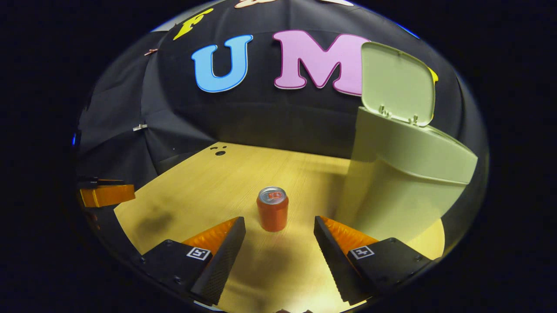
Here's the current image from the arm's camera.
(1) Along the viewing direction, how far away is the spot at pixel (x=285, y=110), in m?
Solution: ~0.517 m
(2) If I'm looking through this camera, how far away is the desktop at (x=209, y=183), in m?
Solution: ~0.454 m
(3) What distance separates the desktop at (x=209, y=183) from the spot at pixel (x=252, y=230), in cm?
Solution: ~26.6 cm
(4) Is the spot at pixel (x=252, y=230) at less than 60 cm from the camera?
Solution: Yep
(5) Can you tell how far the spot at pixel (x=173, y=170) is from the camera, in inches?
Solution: ~20.1 in
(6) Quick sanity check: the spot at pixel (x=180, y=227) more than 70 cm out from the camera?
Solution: Nope
